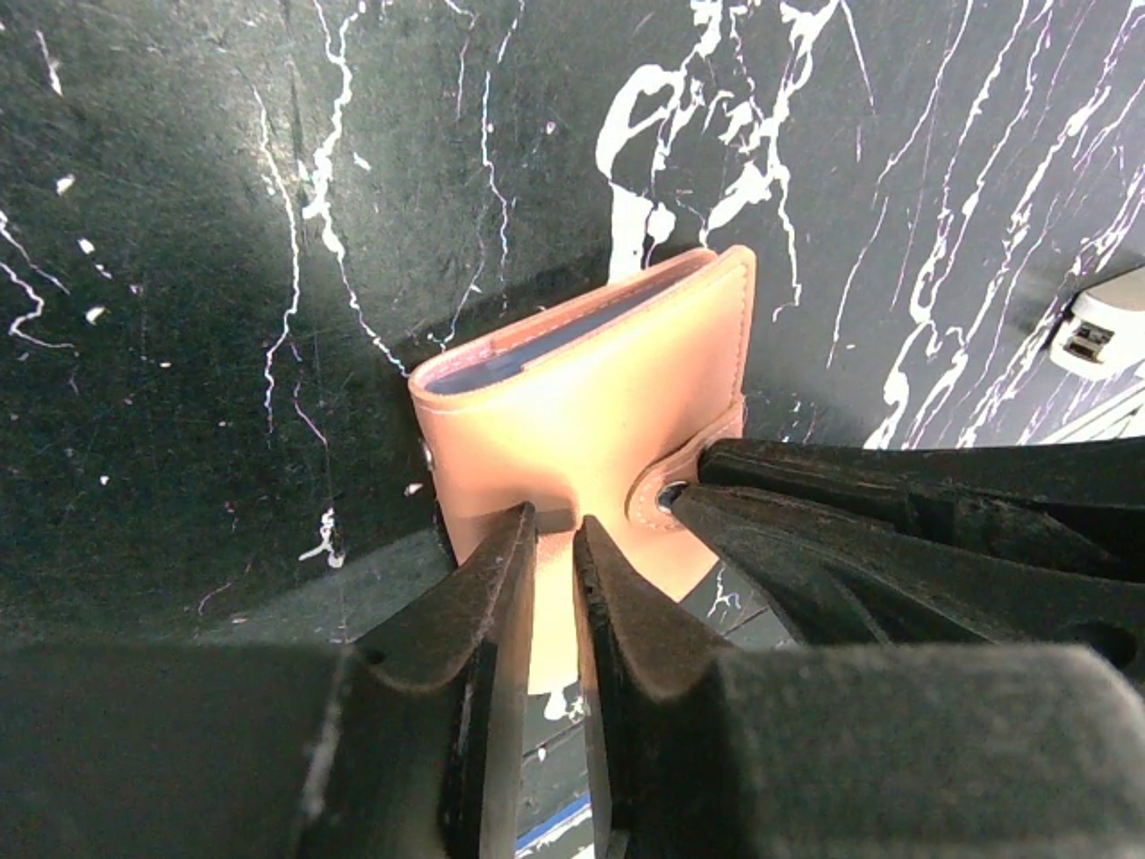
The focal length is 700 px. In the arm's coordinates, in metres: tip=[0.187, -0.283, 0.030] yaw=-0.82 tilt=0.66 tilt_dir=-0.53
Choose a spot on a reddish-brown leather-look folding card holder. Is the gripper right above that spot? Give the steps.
Reddish-brown leather-look folding card holder: pixel (582, 407)
Going straight down, the gripper lands at: (550, 523)
Error right in the image ≈ 0.007 m
Error up in the image ≈ 0.029 m
Image right, in the arm's axes = (cos(yaw), sin(yaw)) = (cos(-0.82), sin(-0.82)) = (0.682, -0.731)
Image up, in the arm's axes = (-sin(yaw), cos(yaw)) = (0.731, 0.682)
Move = error right * image right + error up * image up = 0.007 * (0.682, -0.731) + 0.029 * (0.731, 0.682) = (0.026, 0.015) m
Target = tip + move = (0.187, -0.283) + (0.026, 0.015) = (0.213, -0.268) m
Distance to move = sqrt(0.026^2 + 0.015^2) = 0.030 m
Lined up (within 0.02 m)? 0.030 >= 0.02, so no
